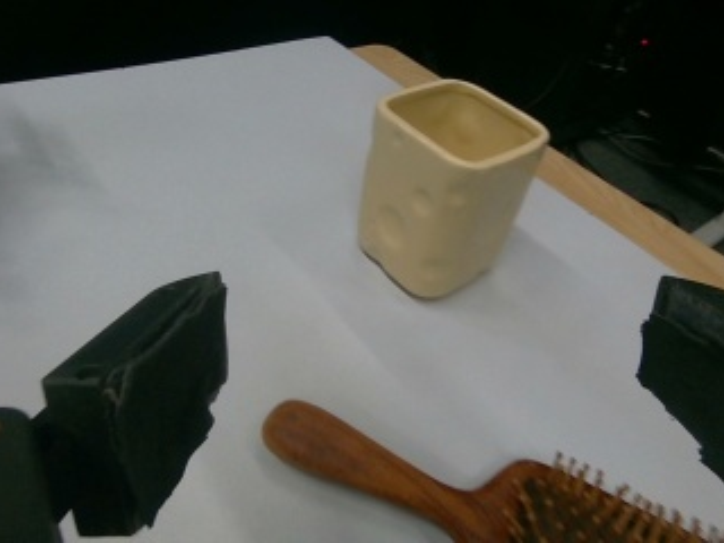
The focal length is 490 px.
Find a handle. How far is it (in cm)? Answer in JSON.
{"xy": [313, 440], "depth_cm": 23.2}
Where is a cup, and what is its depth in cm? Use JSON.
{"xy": [415, 211], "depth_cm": 28.0}
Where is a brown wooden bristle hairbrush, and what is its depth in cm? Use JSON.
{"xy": [539, 503], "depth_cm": 22.3}
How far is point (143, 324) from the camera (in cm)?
7.0
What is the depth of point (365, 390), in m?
0.28
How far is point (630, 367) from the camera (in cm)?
31.4
